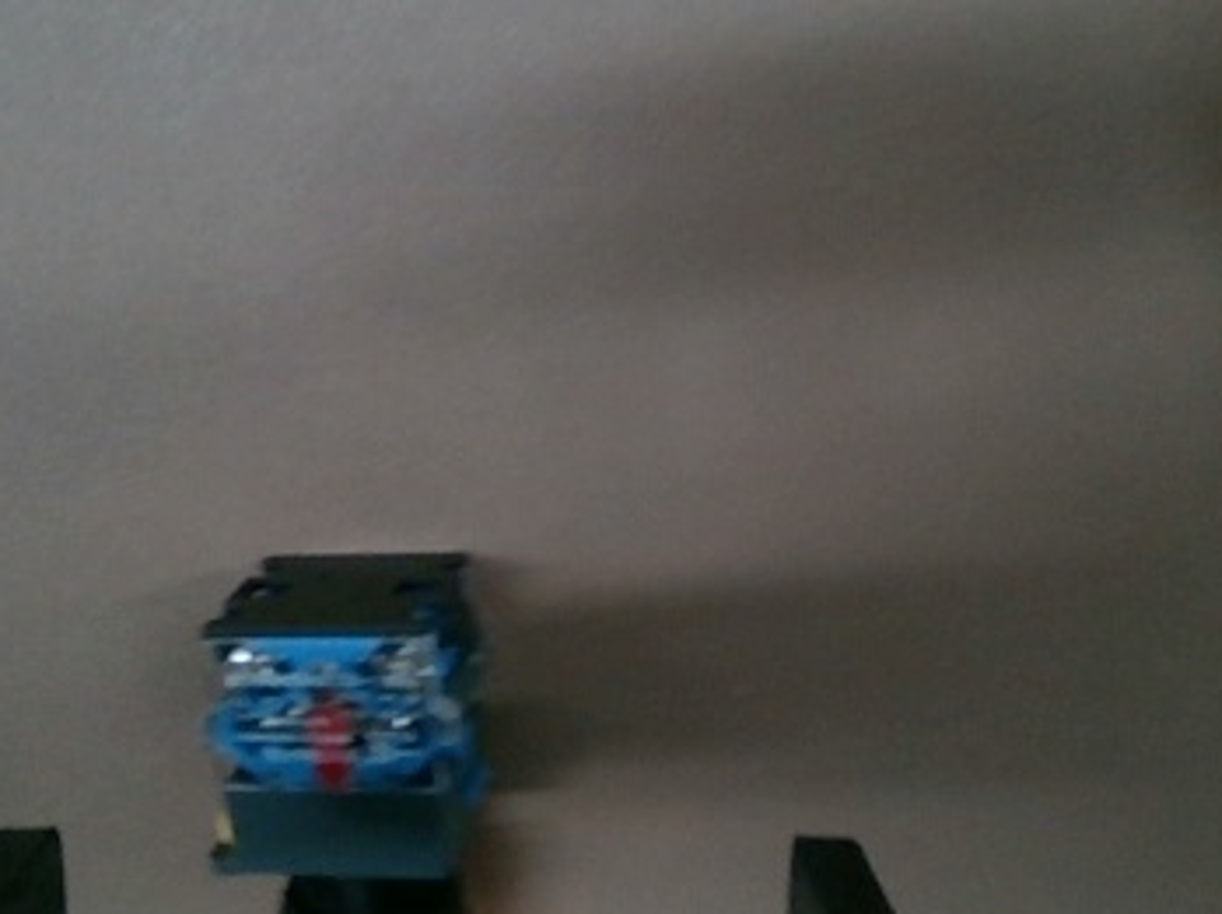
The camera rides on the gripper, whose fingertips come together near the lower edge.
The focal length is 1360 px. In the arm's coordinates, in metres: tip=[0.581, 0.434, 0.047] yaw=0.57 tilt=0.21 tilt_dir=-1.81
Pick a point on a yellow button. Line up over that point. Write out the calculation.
Yellow button: at (351, 849)
Where the gripper would land: (486, 736)
Offset right in the image ≈ -0.017 m
Offset up in the image ≈ -0.014 m
Image right, in the arm's axes = (cos(yaw), sin(yaw)) = (cos(0.57), sin(0.57)) = (0.842, 0.540)
Image up, in the arm's axes = (-sin(yaw), cos(yaw)) = (-0.540, 0.842)
Move = offset right · image right + offset up · image up = -0.017 · (0.842, 0.540) + (-0.014) · (-0.540, 0.842) = (-0.007, -0.021) m
New position = tip + move = (0.581, 0.434) + (-0.007, -0.021) = (0.574, 0.413) m
Length of the move = √((-0.007)² + (-0.021)²) = 0.022 m
Lined up to begin with (within 0.02 m)? 0.022 ≥ 0.02, so no
